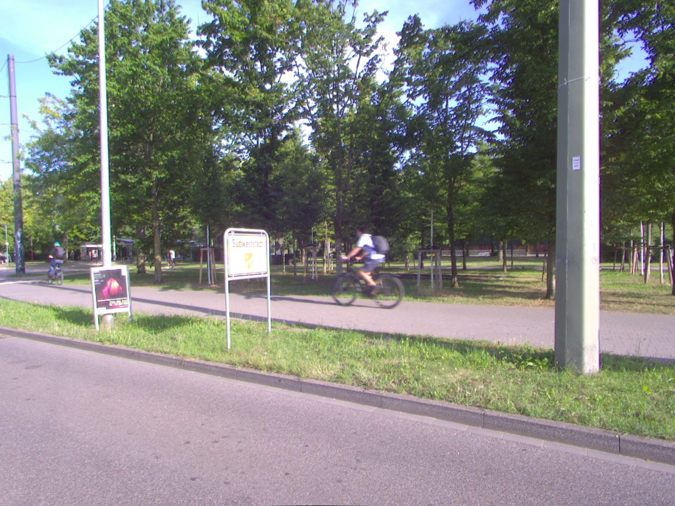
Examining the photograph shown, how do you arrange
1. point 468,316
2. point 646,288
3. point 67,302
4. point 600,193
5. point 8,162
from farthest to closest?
point 8,162 → point 646,288 → point 67,302 → point 468,316 → point 600,193

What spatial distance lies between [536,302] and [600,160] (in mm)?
5947

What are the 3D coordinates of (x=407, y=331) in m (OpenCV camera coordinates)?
(1.18, 1.28, 7.06)

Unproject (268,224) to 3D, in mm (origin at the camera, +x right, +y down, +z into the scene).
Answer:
(-2426, -951, 14334)

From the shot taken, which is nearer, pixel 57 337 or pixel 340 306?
pixel 57 337

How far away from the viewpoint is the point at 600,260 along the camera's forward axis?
15.5 feet

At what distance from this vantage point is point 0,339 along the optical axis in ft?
25.2

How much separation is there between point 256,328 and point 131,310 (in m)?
2.78

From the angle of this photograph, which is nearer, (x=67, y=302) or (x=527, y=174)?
(x=527, y=174)

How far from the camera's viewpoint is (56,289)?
15.3m

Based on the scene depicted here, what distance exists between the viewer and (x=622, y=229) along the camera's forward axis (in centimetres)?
1092

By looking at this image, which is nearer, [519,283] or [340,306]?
[340,306]

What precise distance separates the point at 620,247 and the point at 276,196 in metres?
9.66

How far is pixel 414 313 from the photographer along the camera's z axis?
8629 mm

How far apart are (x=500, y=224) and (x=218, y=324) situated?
22.1 ft

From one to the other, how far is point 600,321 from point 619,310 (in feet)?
16.7

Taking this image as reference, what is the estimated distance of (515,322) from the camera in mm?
7656

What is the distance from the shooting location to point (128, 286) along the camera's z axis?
810 centimetres

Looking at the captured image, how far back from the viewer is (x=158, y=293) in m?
13.2

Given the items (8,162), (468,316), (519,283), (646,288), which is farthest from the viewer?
(8,162)

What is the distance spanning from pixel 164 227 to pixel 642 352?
18.9 meters

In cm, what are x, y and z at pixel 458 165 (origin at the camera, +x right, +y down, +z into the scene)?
(352, -246, 1236)

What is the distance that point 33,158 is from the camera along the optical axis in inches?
833
